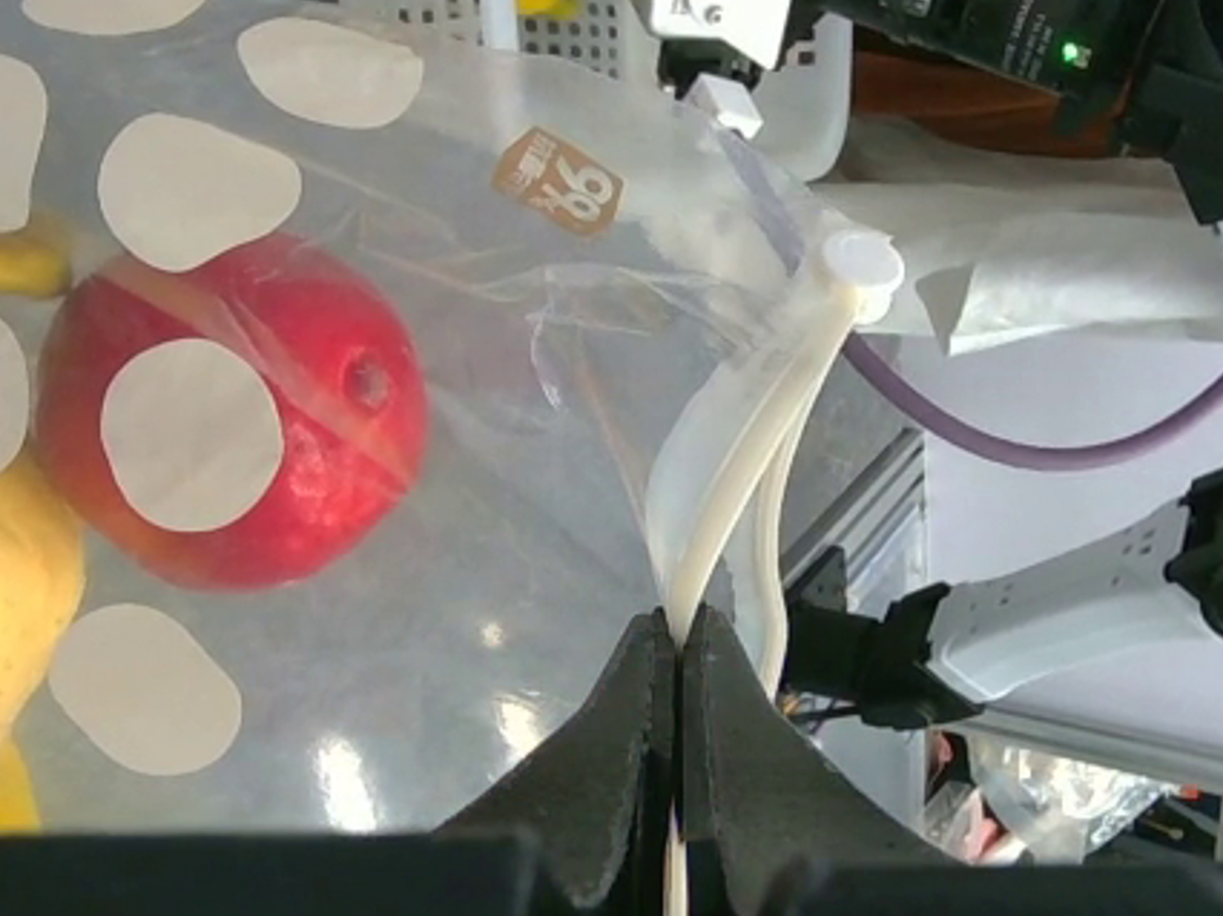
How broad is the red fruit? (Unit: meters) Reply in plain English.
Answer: The red fruit: about 0.068 m.
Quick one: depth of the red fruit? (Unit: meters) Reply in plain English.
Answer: It's roughly 0.196 m from the lens.
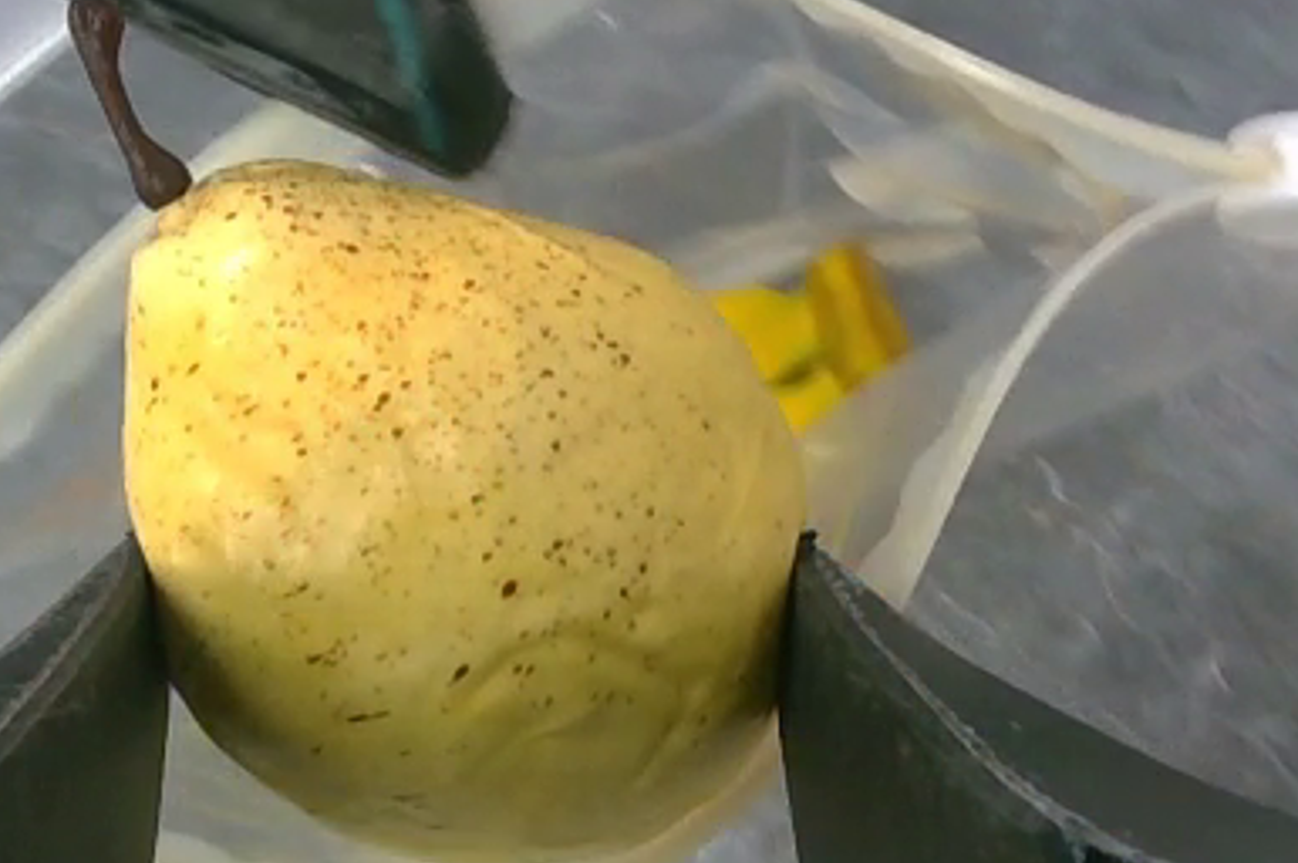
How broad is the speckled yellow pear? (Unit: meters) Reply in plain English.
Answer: The speckled yellow pear: about 0.067 m.
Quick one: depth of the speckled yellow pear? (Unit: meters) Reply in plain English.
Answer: It's roughly 0.117 m from the lens.
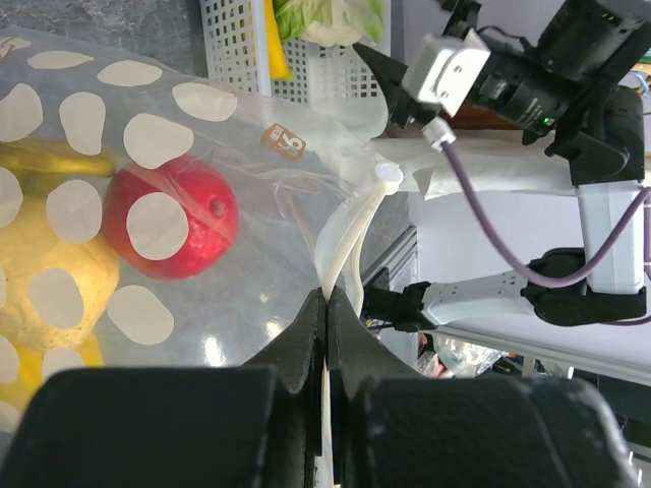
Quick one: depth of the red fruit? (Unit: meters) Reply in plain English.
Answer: It's roughly 0.191 m from the lens.
